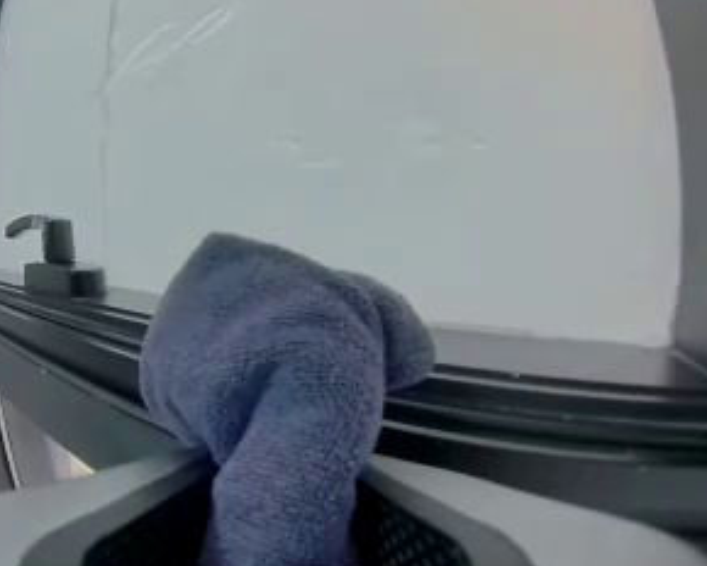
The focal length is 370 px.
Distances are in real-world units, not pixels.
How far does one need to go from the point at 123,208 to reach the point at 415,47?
246 millimetres

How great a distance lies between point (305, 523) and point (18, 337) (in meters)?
0.235

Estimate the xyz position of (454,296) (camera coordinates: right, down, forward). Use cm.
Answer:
(4.9, 0.6, 17.7)

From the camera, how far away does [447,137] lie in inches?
6.73

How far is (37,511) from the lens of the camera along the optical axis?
45 mm

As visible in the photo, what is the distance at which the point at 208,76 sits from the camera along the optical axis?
218 mm

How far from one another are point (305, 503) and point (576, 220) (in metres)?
0.156

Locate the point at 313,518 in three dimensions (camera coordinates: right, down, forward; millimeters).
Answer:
(-7, 49, 68)

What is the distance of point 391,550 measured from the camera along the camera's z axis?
0.073 metres

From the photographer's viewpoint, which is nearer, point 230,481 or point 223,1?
point 230,481

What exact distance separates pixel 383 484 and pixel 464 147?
0.148 meters

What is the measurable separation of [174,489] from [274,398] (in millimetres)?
29

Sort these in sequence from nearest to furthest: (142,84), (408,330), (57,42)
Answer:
(408,330) → (142,84) → (57,42)

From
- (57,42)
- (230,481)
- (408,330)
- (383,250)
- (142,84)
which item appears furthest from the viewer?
(57,42)

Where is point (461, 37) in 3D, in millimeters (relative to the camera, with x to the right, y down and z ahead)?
(57, -119, 162)

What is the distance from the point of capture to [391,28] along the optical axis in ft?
0.568

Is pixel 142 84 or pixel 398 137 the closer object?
pixel 398 137

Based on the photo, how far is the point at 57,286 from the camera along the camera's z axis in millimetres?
222

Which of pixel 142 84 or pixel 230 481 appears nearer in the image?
pixel 230 481

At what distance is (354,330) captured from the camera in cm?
8.7

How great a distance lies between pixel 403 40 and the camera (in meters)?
0.172

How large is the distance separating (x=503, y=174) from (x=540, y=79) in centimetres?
4.8

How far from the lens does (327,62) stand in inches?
7.39
